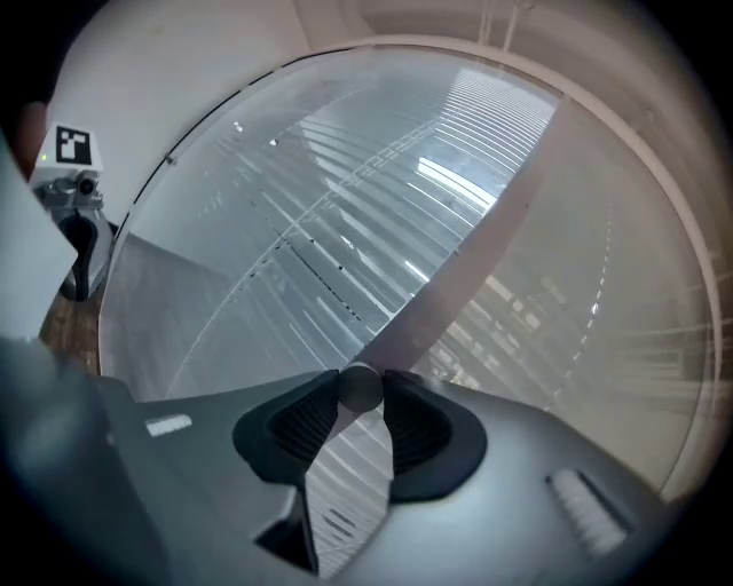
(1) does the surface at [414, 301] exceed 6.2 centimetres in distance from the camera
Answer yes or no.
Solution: yes
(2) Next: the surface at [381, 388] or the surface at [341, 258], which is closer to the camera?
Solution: the surface at [381, 388]
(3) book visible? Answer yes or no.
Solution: no
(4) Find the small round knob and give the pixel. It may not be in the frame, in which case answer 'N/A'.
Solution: [361, 388]
